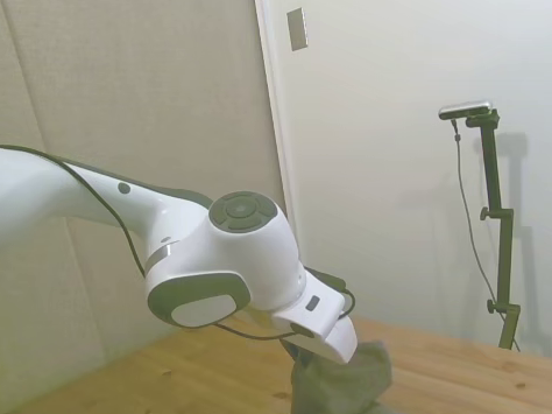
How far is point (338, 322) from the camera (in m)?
0.577
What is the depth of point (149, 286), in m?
0.490
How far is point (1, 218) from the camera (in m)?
0.373
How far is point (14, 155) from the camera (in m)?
0.413
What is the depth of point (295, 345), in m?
0.674
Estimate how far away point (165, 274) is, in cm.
48.0
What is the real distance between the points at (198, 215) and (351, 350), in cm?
26.3
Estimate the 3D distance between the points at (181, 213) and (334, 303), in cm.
21.5
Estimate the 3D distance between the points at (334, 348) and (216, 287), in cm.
18.0
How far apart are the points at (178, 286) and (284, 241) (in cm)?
12.0
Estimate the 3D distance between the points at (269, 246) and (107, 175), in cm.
20.3
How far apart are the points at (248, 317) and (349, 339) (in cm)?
16.1
